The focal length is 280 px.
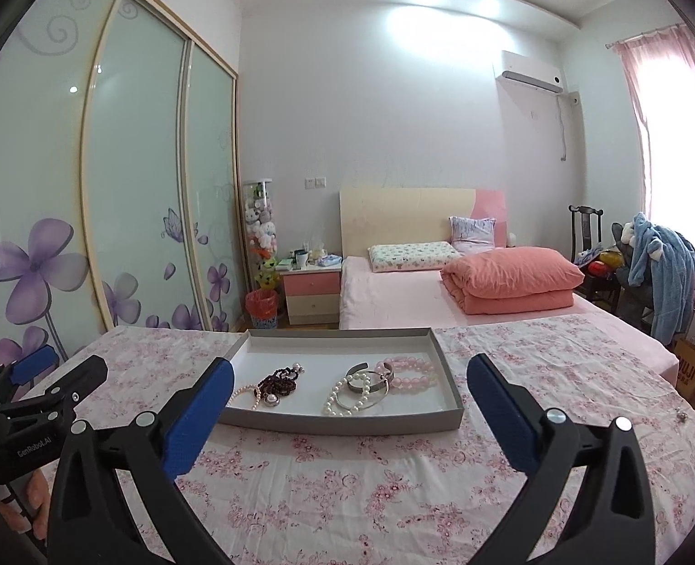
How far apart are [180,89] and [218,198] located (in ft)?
2.928

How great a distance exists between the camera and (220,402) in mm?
91

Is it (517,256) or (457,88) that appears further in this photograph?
(457,88)

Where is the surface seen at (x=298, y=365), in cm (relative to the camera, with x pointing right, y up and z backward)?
(-7.4, -12.5, -40.7)

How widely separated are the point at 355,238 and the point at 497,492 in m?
2.175

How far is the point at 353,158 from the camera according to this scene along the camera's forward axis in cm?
217.5

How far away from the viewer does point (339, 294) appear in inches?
83.17

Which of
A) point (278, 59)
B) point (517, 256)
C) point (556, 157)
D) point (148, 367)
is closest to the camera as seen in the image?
point (148, 367)

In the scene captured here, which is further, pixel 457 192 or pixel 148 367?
pixel 457 192

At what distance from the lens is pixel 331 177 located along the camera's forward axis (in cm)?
222.4

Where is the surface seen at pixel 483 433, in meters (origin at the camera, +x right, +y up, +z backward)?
(0.153, -0.171, -0.258)

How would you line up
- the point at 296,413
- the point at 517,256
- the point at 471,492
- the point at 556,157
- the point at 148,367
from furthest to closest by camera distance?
the point at 556,157
the point at 517,256
the point at 148,367
the point at 296,413
the point at 471,492

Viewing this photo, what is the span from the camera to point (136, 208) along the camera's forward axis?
3.360ft

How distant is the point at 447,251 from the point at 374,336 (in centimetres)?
168.7

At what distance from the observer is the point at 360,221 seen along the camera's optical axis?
2250 millimetres

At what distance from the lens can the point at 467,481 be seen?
0.660 feet

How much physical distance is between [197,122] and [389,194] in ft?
5.164

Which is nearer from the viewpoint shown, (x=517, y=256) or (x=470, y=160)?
(x=517, y=256)

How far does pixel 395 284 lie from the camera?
5.517 feet

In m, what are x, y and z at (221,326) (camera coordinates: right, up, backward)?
(-0.911, -0.323, -1.870)

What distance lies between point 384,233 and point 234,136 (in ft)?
5.119

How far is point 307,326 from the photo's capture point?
216.9 cm

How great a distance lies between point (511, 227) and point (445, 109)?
4.086 ft
